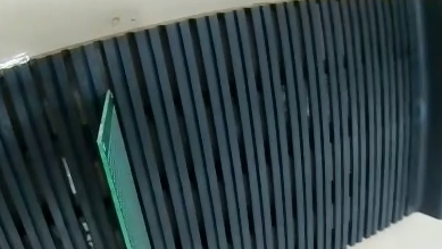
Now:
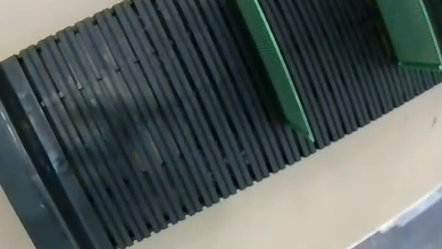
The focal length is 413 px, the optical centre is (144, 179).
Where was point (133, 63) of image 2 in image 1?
out of view
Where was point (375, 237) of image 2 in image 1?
out of view
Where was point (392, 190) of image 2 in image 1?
out of view
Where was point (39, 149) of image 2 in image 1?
out of view
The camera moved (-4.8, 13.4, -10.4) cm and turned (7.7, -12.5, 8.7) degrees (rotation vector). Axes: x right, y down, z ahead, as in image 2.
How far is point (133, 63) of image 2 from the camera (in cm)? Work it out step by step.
Match in image 1: out of view, so can't triangulate
Depth by eye ≈ 30.2 cm
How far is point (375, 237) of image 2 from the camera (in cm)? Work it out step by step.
Match in image 1: out of view, so can't triangulate
Depth by eye ≈ 139.4 cm
